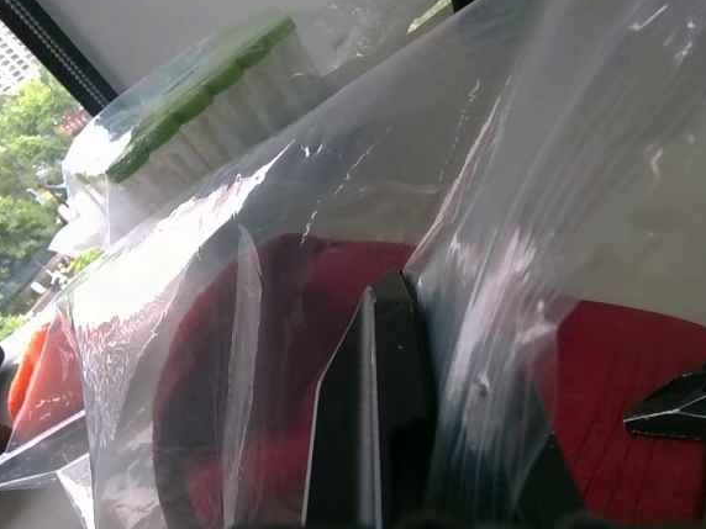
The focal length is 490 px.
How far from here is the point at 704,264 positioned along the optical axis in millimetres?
146

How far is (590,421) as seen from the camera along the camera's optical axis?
108 millimetres

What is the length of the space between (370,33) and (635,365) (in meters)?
0.335

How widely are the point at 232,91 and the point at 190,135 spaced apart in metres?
0.041

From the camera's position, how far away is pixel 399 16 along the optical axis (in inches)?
15.01

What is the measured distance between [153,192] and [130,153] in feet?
0.088

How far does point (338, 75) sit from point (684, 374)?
31.4 centimetres

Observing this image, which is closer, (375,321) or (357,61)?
(375,321)

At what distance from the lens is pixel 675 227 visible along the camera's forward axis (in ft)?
0.517

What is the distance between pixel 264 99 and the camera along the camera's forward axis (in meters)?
0.330

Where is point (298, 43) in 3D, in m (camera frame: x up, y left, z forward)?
(0.157, 0.039, 0.342)

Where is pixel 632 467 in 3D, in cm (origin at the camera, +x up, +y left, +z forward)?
(-4.3, -5.9, 10.0)

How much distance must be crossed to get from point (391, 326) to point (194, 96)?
285 mm

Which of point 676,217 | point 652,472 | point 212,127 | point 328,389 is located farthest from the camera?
point 212,127

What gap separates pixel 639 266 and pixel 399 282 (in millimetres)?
112

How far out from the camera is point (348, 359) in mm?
71

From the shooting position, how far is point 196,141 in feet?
1.013

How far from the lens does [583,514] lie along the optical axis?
0.060 m

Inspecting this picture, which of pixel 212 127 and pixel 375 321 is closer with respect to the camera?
pixel 375 321

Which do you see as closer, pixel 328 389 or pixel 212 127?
pixel 328 389

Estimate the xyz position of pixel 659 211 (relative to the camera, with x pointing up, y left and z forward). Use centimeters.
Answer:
(1.9, -10.6, 16.4)

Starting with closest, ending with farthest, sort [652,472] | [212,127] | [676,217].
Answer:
1. [652,472]
2. [676,217]
3. [212,127]

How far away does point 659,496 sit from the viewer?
0.095m
